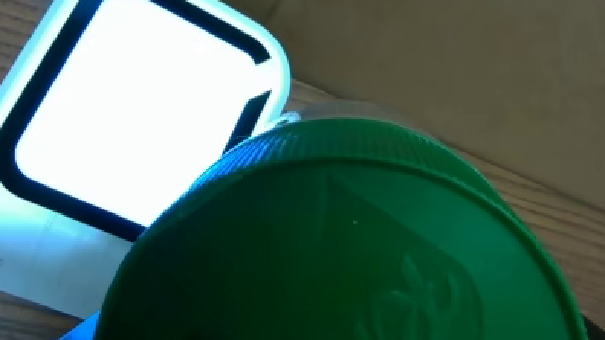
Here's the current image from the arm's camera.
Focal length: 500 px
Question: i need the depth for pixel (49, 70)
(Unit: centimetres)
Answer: Approx. 16.8 centimetres.

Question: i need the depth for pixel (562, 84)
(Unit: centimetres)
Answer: Approx. 26.6 centimetres.

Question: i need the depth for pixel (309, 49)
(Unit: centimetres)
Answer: Approx. 28.2 centimetres.

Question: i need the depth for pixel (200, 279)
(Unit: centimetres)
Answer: Approx. 6.6 centimetres.

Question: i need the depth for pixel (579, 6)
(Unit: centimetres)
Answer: Approx. 21.6 centimetres.

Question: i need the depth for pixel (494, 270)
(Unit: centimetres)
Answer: Approx. 6.3 centimetres.

